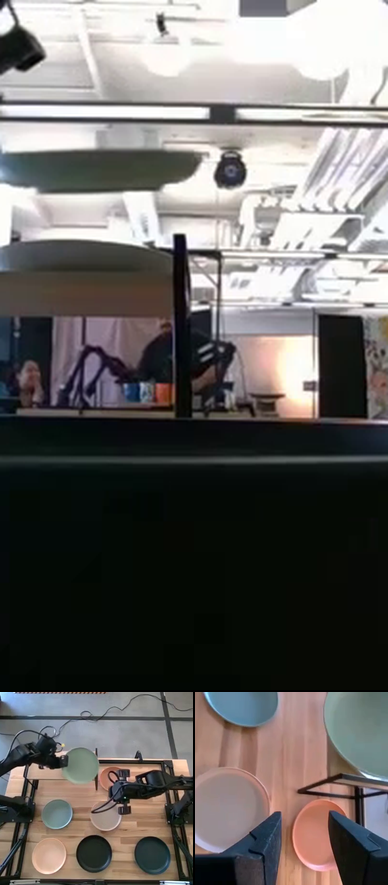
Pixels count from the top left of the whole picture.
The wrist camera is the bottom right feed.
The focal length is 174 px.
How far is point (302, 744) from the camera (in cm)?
50.5
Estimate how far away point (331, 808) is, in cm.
50.4
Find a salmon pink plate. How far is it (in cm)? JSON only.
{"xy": [314, 836], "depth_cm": 47.5}
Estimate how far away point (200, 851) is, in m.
0.360
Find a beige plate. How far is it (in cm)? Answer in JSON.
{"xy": [225, 810], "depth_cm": 39.1}
